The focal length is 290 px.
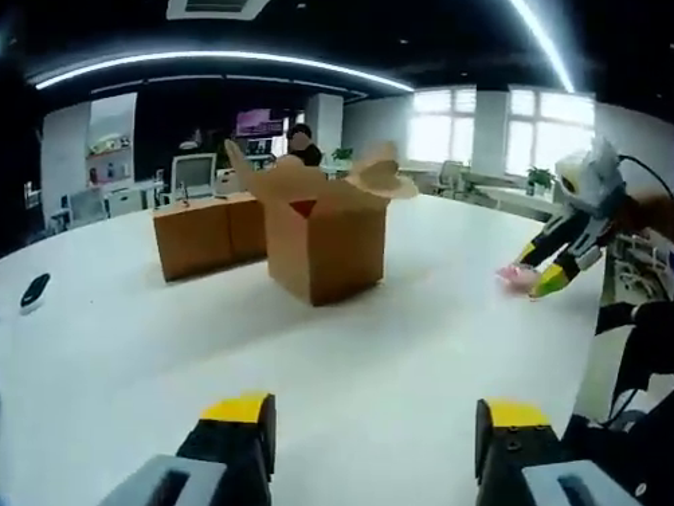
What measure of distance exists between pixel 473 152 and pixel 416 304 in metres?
4.819

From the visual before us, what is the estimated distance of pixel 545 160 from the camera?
10.834 ft

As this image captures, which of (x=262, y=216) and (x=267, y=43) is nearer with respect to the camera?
(x=262, y=216)

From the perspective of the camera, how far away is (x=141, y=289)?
11.30 inches

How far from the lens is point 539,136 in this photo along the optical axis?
10.812 ft

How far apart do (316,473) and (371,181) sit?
7.65 inches

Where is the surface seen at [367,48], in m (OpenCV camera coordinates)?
(0.333, -2.912, 3.258)

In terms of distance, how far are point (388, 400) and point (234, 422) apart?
104 mm

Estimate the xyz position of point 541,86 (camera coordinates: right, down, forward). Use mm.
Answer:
(3071, -2711, 2996)

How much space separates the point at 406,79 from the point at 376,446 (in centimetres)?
557.3

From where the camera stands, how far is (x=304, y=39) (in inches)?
116.37

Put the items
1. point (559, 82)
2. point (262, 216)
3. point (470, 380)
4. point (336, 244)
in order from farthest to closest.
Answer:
point (559, 82)
point (262, 216)
point (336, 244)
point (470, 380)

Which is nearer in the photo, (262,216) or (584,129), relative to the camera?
(262,216)

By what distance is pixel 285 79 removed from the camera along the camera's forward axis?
4628mm

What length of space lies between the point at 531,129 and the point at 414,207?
420.9 centimetres

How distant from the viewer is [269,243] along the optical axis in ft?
1.020

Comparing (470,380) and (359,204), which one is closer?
(470,380)

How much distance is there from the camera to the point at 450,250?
1.408ft

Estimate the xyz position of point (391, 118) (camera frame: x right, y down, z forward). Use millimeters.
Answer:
(1062, -2809, 5361)

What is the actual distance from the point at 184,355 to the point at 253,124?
332.0 cm

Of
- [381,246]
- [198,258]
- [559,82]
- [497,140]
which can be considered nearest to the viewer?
[381,246]

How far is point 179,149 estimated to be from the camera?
2.291m

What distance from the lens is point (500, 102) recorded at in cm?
361.1
